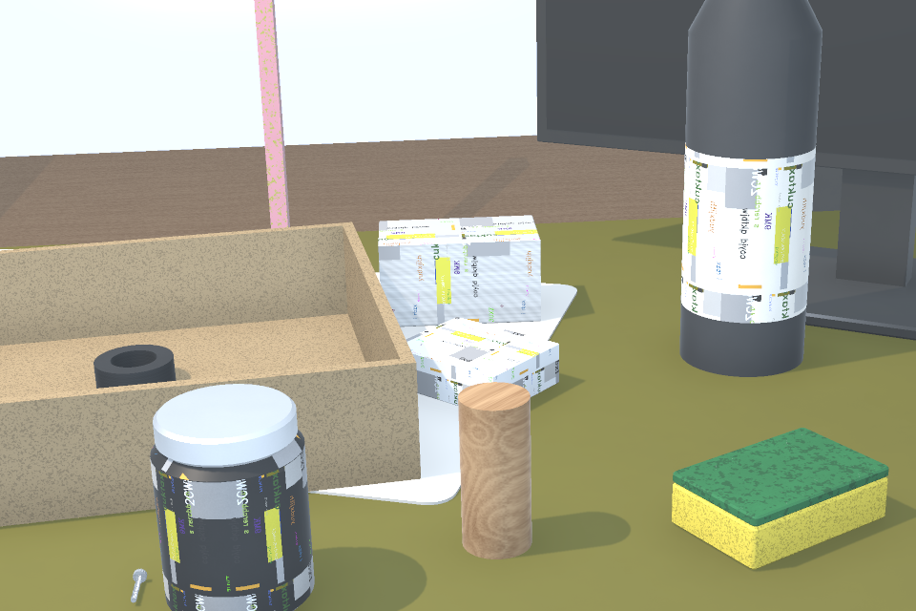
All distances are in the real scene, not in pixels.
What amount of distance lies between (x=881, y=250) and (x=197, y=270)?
53.6cm

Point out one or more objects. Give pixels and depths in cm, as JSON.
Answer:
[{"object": "bolt", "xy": [138, 579], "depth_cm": 74.3}, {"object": "box", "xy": [461, 269], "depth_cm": 108.1}]

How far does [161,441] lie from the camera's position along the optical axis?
2.230ft

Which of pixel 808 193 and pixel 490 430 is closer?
pixel 490 430

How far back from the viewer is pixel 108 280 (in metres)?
1.072

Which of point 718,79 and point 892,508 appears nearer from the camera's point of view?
point 892,508

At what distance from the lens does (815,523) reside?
2.490ft

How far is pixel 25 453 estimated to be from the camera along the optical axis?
2.616 ft

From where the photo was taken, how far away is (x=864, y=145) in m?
1.096

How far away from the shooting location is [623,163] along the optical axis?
5045mm

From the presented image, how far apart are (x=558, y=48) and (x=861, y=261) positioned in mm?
303

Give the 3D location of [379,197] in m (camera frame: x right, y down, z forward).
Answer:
(-0.261, -0.359, 4.712)

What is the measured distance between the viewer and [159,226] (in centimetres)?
445.3

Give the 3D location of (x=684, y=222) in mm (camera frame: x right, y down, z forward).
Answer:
(158, -58, 994)

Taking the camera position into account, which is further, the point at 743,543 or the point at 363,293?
the point at 363,293

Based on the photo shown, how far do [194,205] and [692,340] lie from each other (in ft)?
12.562

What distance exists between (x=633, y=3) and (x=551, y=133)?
134mm

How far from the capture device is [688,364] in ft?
3.325
